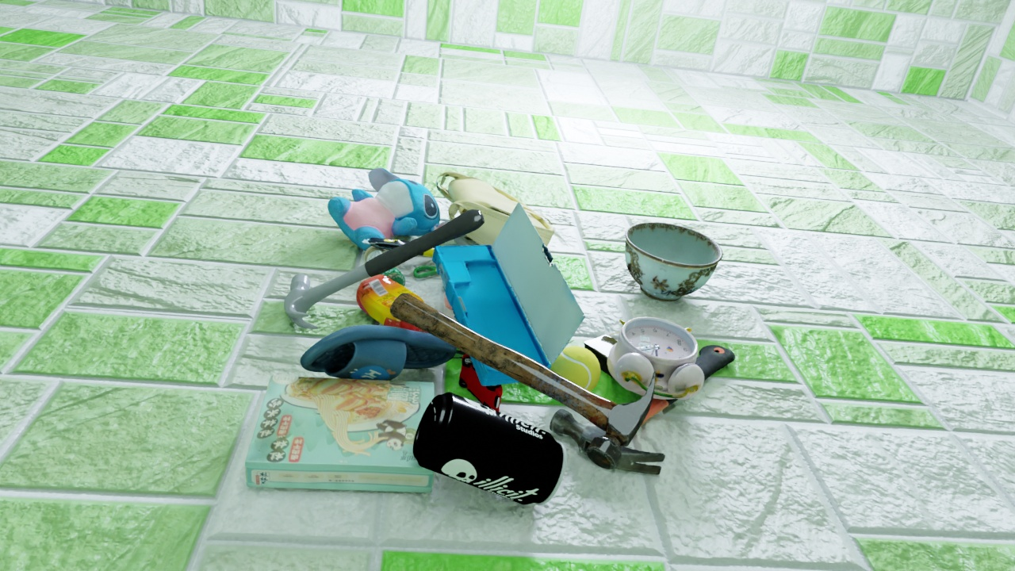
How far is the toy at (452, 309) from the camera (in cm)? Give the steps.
Edge pixels: (444, 298), (554, 265)
True span across the view ≈ 17.1 cm
Span in pixels = √((554 − 444)² + (298 − 265)²) = 115 px
Focal length ≈ 730 px
Distance = focal length × true span ÷ span in pixels = 730 × 17.1 ÷ 115 = 108.5 cm
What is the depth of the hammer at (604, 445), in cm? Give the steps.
Edge pixels: (553, 431), (734, 353)
True span across the view ≈ 25.9 cm
Span in pixels = √((734 − 553)² + (431 − 353)²) = 197 px
Distance = focal length × true span ÷ span in pixels = 730 × 25.9 ÷ 197 = 96.0 cm
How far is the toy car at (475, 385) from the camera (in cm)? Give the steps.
Edge pixels: (463, 354), (497, 411)
True span across the view ≈ 8.4 cm
Span in pixels = √((497 − 463)² + (411 − 354)²) = 66 px
Distance = focal length × true span ÷ span in pixels = 730 × 8.4 ÷ 66 = 92.9 cm
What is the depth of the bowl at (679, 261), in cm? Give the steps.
Edge pixels: (625, 257), (721, 257)
True span across the view ≈ 15.9 cm
Span in pixels = 721 − 625 = 96 px
Distance = focal length × true span ÷ span in pixels = 730 × 15.9 ÷ 96 = 120.9 cm
